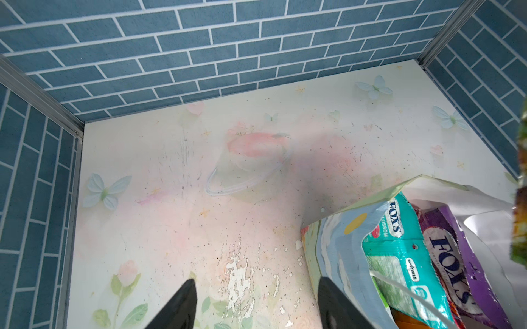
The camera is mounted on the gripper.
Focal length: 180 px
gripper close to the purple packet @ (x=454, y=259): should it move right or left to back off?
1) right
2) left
2) left
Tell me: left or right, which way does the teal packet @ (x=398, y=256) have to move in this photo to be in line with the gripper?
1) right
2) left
2) left
